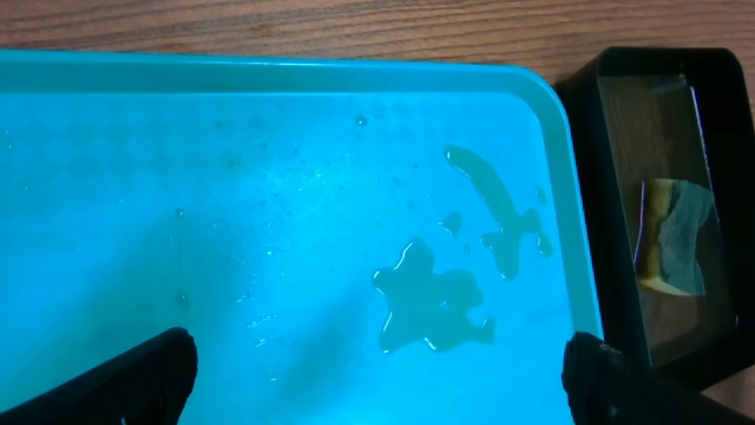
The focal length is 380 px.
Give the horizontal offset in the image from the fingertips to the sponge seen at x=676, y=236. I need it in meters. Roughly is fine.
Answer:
Right: 0.25 meters.
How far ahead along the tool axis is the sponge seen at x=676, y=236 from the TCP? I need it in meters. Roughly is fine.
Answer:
Around 0.21 meters.
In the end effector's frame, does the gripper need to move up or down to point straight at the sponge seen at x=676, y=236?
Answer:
Down.
